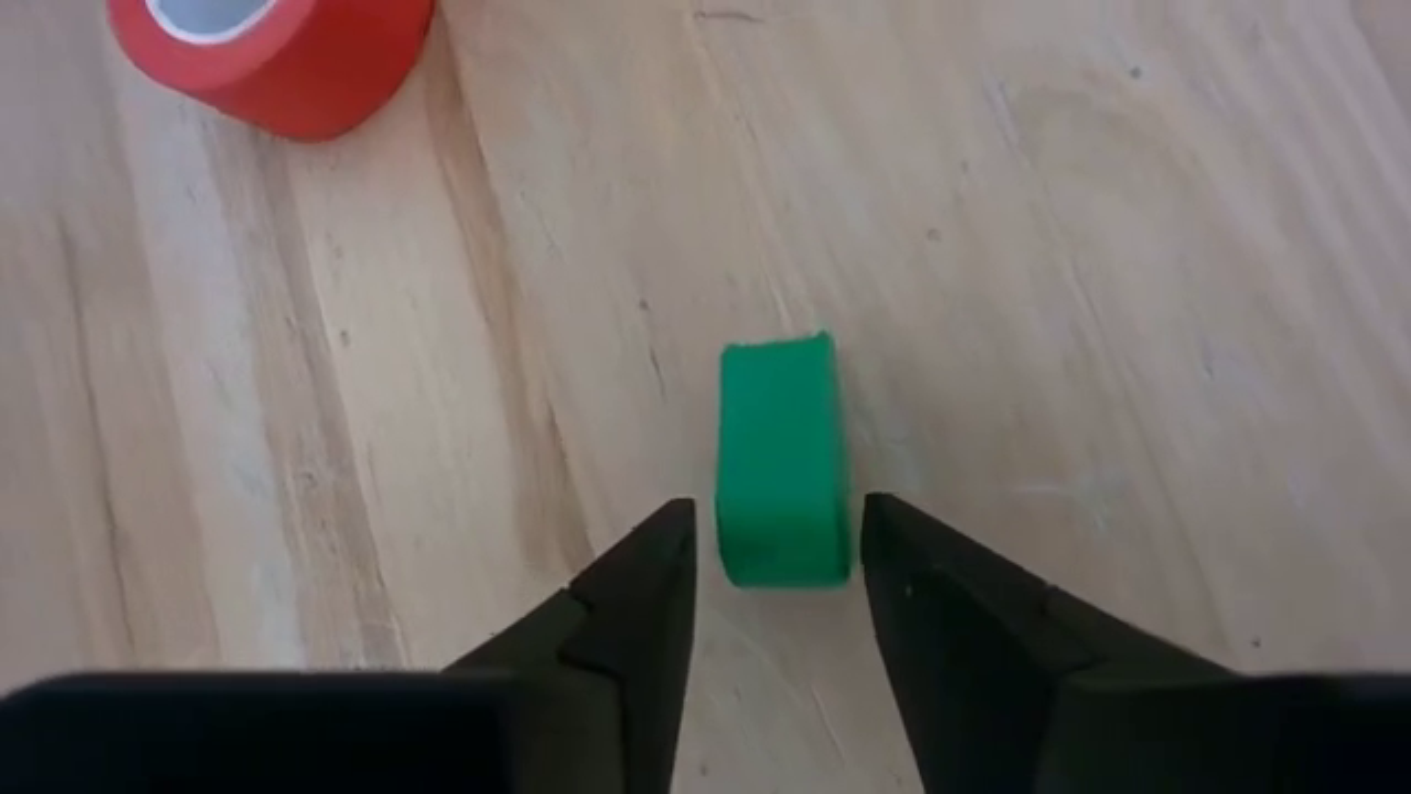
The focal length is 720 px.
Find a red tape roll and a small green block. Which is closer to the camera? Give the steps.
Red tape roll: pixel (278, 51), depth ≈ 13.1 cm
Small green block: pixel (785, 462), depth ≈ 10.0 cm
Compare the depths: 10.0 < 13.1
Answer: small green block
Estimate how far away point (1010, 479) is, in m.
0.111
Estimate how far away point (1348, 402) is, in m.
0.099
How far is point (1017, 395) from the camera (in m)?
0.112
